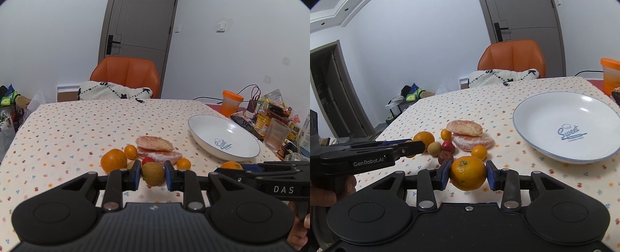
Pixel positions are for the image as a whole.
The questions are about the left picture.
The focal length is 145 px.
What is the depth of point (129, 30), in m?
1.398
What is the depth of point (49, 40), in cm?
104.9
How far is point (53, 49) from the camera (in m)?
1.125
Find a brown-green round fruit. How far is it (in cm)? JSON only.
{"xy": [152, 173], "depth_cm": 14.1}
